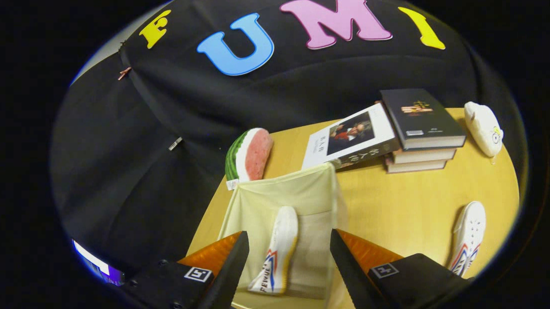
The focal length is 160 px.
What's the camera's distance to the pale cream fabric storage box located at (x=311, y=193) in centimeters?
29.4 cm.

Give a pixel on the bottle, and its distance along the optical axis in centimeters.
Not in frame.

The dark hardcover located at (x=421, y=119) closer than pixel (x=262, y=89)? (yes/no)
Yes.

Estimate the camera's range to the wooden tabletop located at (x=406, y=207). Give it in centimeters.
25.6 cm.

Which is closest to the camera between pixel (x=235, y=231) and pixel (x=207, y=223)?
Pixel (x=235, y=231).

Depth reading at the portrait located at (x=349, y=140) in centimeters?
38.9 cm.

